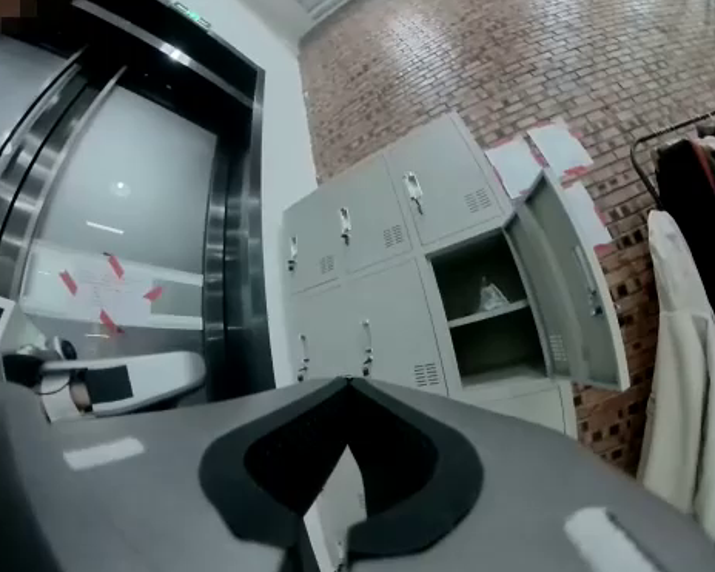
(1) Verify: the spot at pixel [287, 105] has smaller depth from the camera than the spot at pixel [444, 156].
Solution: No.
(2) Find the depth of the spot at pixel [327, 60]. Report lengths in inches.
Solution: Approx. 70.6 inches.
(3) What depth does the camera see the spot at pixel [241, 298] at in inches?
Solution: Approx. 35.3 inches.
